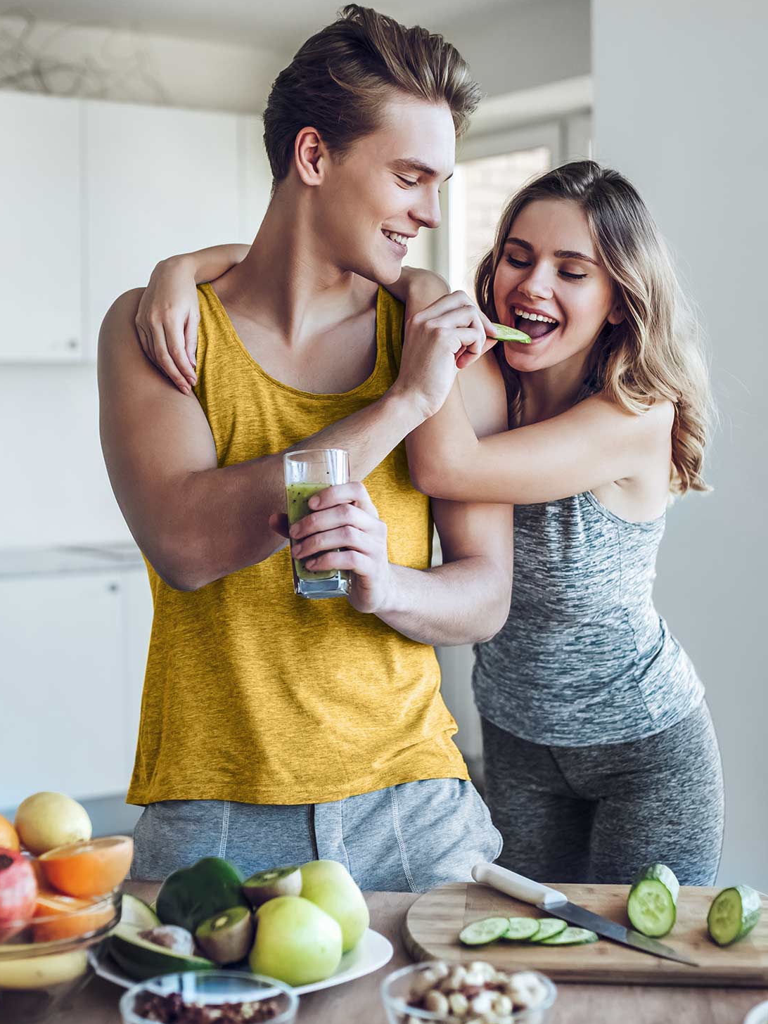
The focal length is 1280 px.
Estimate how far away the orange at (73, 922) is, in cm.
99.9
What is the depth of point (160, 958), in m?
1.076
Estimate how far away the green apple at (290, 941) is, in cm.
108.2
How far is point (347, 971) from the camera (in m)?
1.142
